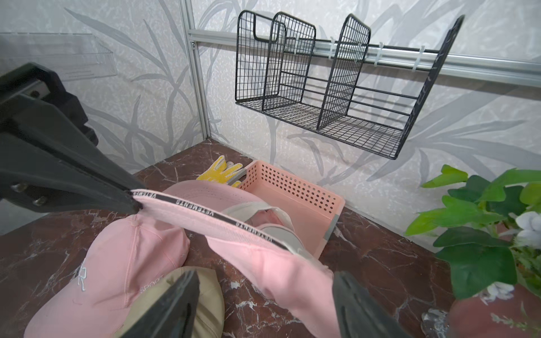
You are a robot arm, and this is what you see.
Still short of the beige cap at (211,308) after the jaws advance 6 cm straight ahead?
Yes.
What planar move lines the claw up with the beige cap at (211,308), no forward motion? Report lengths in cm.
Jog 9.3 cm left and 25.8 cm down.
After going 10 cm forward, am I still short of the pink cap at (139,248)?
Yes.
Is the pink cap at (139,248) rightward of where the gripper currently is?
No.
